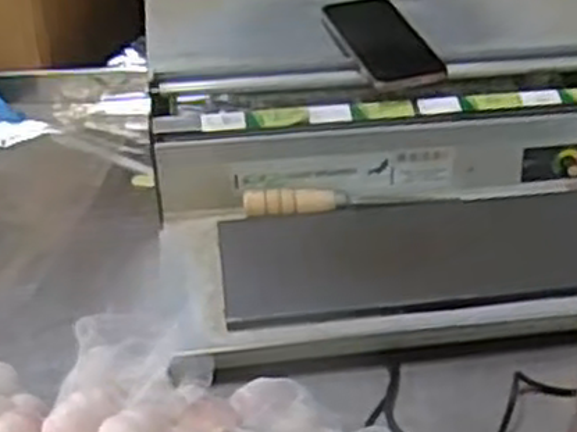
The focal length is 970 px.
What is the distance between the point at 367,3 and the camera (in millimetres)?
1032

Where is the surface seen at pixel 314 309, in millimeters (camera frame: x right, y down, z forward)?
(23, 82, 857)

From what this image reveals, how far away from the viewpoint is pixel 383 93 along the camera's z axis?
36.74 inches

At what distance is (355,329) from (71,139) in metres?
0.438

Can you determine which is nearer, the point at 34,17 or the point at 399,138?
the point at 399,138

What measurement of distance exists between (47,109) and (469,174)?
535 mm

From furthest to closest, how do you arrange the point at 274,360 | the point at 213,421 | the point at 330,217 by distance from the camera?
the point at 330,217, the point at 274,360, the point at 213,421

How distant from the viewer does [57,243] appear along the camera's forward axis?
0.981 meters

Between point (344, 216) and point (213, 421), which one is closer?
point (213, 421)

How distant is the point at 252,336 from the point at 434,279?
6.83 inches

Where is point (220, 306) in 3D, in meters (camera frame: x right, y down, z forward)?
(-0.059, 0.079, 0.851)

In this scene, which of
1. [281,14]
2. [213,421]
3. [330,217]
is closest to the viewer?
[213,421]

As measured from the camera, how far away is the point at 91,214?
1018mm

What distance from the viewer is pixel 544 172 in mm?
947

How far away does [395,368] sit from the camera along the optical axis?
2.742ft

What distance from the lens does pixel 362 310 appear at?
85.7 cm

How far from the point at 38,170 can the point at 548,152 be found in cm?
54.0

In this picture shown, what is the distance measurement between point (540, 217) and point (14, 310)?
1.627 ft

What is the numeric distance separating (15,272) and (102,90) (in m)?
0.308

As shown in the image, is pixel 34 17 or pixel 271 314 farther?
pixel 34 17

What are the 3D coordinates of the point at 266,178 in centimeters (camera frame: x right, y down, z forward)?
(-2.0, -3.5, 91.8)

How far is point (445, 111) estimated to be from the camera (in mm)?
930

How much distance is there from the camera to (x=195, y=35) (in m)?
1.003
